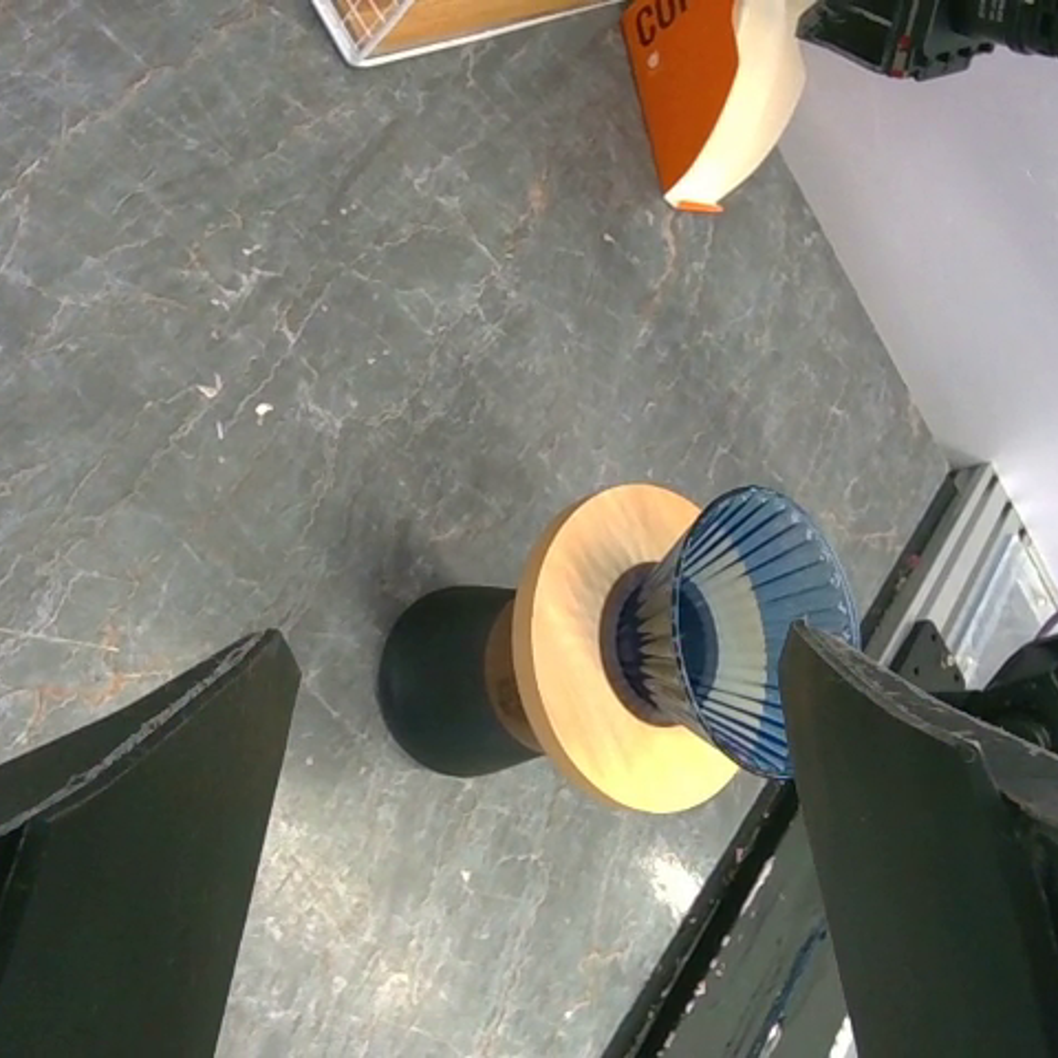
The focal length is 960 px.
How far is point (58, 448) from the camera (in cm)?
36.9
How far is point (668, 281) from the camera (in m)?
0.623
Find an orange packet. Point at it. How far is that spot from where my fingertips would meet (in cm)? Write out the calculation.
Where the fingertips would meet: at (535, 650), depth ≈ 14.9 cm
Orange packet: at (677, 89), depth ≈ 61.3 cm
Forward = object depth - fingertip depth = 61.3 - 14.9 = 46.4 cm
Right of the fingertips ≈ 8.7 cm
Down from the fingertips ≈ -30.4 cm
Straight-line distance = √(forward² + right² + down²) = √(46.4² + 8.7² + (-30.4)²) = 56.1 cm
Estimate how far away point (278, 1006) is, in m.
0.382
